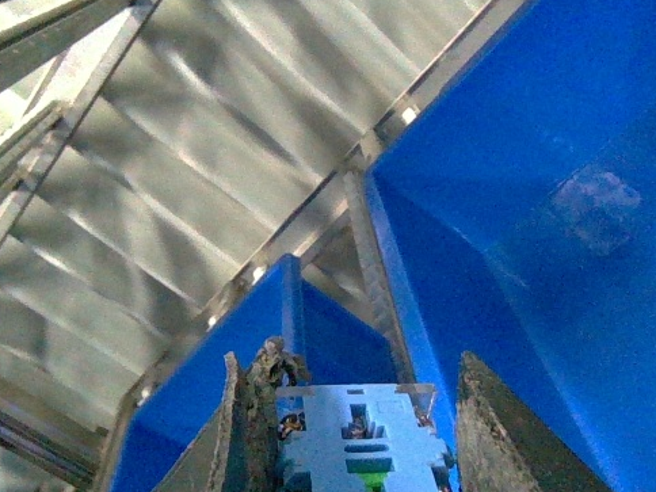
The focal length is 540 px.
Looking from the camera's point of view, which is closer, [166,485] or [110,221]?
[166,485]

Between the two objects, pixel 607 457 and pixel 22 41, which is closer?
pixel 607 457

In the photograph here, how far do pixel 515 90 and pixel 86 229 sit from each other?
3.093 ft

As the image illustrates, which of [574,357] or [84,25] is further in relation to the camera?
[84,25]

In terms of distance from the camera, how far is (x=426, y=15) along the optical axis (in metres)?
0.952

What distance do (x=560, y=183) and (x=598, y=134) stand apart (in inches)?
2.35

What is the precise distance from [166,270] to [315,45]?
22.77 inches

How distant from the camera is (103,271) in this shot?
119.0 centimetres

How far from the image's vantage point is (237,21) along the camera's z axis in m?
0.955

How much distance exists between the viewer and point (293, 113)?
103.9 cm

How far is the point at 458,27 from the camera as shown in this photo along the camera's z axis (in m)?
0.960

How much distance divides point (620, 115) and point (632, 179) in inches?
2.58

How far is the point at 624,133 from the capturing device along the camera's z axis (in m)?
0.534

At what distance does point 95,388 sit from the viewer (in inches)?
52.09

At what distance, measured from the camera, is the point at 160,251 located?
117.4 centimetres

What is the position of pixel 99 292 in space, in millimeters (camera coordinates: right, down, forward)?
(-516, 104, 1212)

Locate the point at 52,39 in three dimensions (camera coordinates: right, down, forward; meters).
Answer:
(-0.290, -0.216, 0.562)

